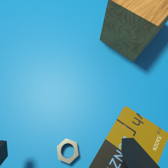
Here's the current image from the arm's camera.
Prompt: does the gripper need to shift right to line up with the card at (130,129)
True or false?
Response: true

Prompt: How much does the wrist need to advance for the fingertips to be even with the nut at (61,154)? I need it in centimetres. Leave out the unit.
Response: 2.5

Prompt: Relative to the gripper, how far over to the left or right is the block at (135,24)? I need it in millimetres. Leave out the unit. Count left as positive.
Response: -69

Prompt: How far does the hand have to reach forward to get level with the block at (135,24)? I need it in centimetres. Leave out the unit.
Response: 5.4

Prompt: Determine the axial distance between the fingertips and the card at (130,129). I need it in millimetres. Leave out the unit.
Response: 45

